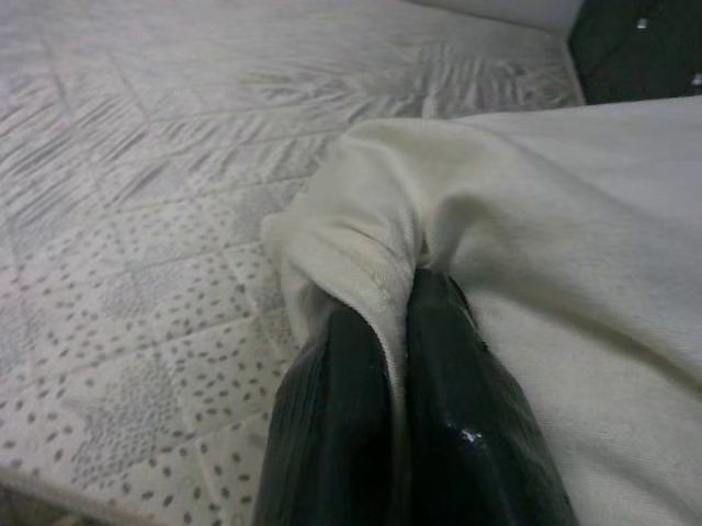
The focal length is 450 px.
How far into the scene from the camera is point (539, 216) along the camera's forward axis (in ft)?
0.29

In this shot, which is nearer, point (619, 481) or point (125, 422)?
point (619, 481)

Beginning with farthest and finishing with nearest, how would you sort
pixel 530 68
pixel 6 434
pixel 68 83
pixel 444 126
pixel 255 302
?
pixel 530 68 > pixel 68 83 > pixel 255 302 > pixel 6 434 > pixel 444 126

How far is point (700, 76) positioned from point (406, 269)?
0.70 metres

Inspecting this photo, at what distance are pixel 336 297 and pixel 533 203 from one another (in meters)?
0.04

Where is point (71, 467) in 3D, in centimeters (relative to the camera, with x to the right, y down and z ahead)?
(-22.2, 16.3, 34.8)

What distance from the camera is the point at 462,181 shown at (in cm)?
10.0

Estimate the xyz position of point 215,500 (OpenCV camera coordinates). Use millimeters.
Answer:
(-107, 187, 345)

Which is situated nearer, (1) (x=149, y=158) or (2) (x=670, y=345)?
(2) (x=670, y=345)

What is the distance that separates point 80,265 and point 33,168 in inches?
7.56

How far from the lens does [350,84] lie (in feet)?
2.73

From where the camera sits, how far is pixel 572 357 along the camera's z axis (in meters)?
0.08

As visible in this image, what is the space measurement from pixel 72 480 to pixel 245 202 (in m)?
0.35

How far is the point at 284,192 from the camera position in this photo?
0.60 meters

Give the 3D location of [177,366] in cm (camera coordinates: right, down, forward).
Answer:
(-16.4, 9.8, 41.4)

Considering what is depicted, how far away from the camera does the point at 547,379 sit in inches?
2.97

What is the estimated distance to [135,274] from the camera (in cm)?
47.6

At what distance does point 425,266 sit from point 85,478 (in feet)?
1.24

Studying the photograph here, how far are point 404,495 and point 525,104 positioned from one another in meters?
0.95

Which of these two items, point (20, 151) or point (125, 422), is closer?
point (125, 422)

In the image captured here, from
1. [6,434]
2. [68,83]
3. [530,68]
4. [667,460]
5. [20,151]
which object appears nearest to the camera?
[667,460]

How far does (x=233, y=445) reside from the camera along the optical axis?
37.4 cm

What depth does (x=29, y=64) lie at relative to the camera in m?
0.72
